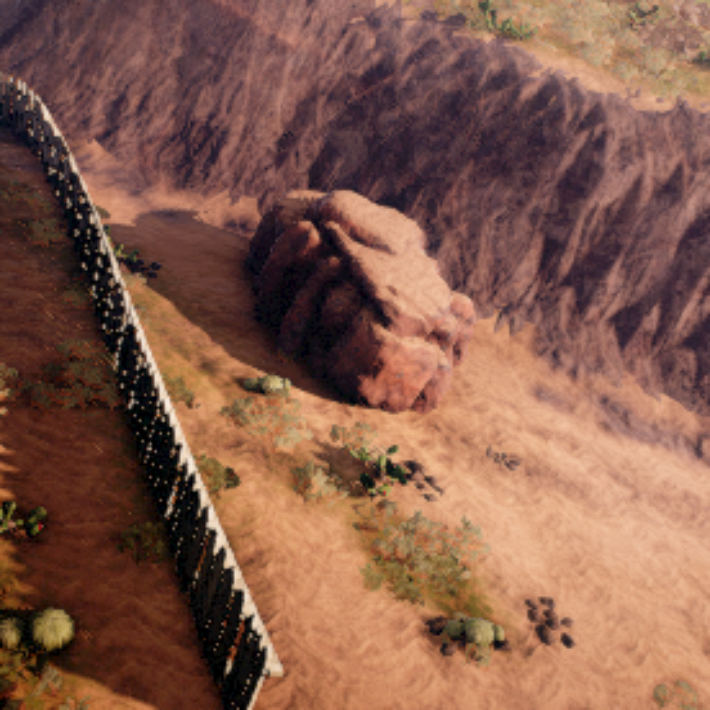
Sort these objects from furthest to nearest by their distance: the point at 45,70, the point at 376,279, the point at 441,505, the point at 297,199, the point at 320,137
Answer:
the point at 45,70, the point at 320,137, the point at 297,199, the point at 376,279, the point at 441,505

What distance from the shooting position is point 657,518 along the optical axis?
11714 mm

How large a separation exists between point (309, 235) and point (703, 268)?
26.4ft

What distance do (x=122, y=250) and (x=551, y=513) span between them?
8.18 metres

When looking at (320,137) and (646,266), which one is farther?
(320,137)

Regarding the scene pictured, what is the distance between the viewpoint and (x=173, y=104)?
18.6 meters

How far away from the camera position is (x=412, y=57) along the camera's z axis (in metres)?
18.3

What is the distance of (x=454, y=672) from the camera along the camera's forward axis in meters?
7.61

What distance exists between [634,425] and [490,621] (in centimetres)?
705

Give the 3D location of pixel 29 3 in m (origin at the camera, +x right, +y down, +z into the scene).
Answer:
(-7.81, -8.28, 20.49)

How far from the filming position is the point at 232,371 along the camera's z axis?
453 inches

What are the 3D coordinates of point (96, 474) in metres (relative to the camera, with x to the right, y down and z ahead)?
(-2.74, 1.29, 8.54)

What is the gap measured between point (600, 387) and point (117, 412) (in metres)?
9.23

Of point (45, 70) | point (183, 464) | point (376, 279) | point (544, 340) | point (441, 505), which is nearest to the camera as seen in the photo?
point (183, 464)

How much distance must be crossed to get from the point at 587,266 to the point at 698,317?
229cm

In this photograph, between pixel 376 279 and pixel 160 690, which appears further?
pixel 376 279

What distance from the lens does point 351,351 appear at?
11.7m

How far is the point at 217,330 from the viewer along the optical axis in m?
12.5

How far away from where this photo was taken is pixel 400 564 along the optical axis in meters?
8.55

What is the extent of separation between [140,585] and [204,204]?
36.6ft

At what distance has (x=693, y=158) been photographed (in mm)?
16502

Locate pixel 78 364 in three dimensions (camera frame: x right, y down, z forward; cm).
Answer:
(-345, 15, 1021)

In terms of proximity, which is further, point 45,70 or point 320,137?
point 45,70
